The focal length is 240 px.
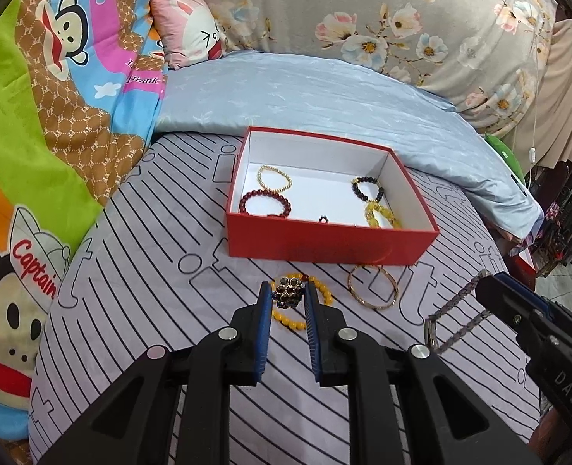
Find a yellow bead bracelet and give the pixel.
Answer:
(287,319)

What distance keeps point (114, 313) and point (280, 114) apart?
16.89 inches

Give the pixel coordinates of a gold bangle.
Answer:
(373, 286)

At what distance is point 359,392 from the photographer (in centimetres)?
5.3

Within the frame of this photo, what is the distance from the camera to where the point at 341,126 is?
43.4 cm

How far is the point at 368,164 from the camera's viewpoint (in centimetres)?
36.5

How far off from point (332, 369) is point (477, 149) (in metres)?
0.971

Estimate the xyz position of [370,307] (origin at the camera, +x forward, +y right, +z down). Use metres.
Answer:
(0.233, 0.089, 0.080)

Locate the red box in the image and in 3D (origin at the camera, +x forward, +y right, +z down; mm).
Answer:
(326, 242), at (230, 39, 10)

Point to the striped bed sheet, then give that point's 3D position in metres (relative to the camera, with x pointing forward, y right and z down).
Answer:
(132, 285), at (0.205, -0.158, 0.055)

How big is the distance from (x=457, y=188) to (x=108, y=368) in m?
0.681

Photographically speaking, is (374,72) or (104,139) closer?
(104,139)

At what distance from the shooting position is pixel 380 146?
0.341m

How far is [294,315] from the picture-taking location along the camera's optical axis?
218mm

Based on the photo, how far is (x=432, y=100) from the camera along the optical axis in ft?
2.962

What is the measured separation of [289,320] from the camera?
0.209 metres

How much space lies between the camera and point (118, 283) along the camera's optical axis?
0.661 feet

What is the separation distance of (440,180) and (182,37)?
0.934 metres

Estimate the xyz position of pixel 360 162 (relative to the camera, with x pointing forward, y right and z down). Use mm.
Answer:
(364, 121, -114)

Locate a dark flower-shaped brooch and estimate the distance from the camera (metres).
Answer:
(288,292), 0.126 metres

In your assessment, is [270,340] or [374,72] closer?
[270,340]

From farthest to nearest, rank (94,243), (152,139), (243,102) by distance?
(243,102), (152,139), (94,243)
